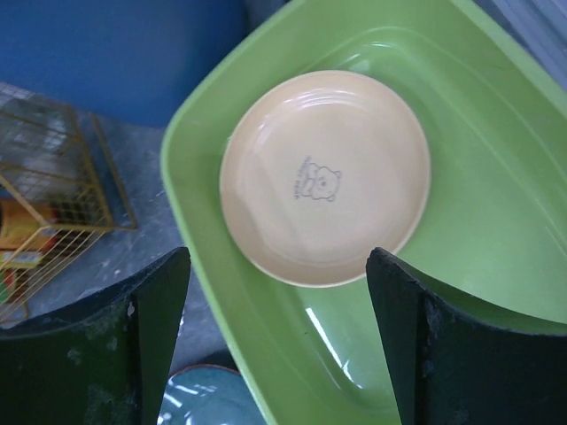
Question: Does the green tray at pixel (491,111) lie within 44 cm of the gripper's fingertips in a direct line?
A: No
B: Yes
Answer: B

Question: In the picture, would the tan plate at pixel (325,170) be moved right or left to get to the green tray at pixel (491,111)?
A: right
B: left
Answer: A

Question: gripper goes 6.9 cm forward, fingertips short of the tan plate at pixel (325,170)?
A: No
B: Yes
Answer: B

